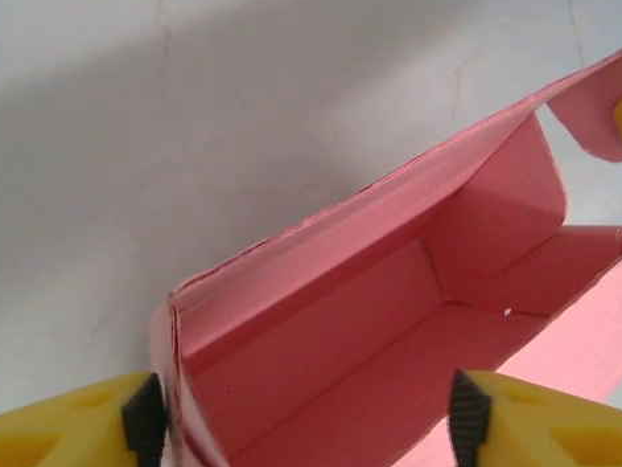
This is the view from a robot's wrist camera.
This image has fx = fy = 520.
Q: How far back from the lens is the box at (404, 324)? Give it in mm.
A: 252
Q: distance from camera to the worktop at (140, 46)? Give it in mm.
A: 229
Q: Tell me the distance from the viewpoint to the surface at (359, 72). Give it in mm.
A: 271
